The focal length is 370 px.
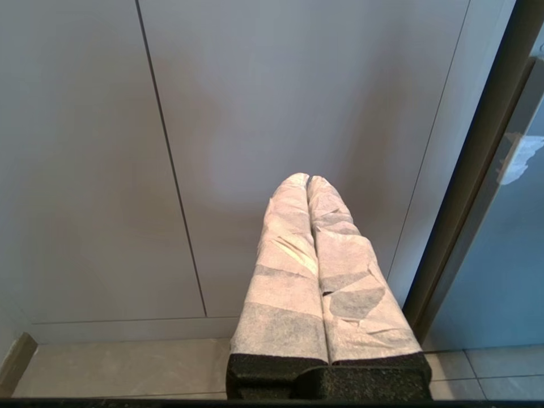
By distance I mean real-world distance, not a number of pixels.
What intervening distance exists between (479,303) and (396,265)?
0.675 ft

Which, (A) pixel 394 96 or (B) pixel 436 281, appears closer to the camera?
(A) pixel 394 96

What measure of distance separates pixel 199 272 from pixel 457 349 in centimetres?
74.2

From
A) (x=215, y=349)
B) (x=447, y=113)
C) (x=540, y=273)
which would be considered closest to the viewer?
(x=447, y=113)

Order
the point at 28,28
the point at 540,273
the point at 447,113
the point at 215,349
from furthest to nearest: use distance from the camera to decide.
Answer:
the point at 215,349
the point at 540,273
the point at 447,113
the point at 28,28

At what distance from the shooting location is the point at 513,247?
729 millimetres

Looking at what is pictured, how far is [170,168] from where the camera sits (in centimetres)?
66.2

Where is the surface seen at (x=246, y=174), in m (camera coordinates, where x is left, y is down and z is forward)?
(0.047, -0.054, 0.681)

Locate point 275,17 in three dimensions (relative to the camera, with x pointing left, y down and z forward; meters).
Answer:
(-0.004, -0.257, 0.509)

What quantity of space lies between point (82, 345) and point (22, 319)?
0.17 m

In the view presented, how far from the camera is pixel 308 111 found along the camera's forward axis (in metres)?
0.61

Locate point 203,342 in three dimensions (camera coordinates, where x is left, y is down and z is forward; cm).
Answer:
(19.3, 38.8, 103.0)

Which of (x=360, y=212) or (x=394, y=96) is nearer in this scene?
(x=394, y=96)

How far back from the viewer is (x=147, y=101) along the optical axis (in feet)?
1.89

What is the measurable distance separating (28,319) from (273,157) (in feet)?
2.55

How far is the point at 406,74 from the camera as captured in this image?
0.58 meters

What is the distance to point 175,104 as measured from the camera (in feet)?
1.91

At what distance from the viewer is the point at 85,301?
90.1 cm

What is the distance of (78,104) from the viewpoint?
570 millimetres

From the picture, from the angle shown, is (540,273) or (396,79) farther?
(540,273)

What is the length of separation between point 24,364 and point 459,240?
112.2cm

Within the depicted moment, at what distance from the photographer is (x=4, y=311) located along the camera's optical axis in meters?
0.90

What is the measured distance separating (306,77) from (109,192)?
0.41m
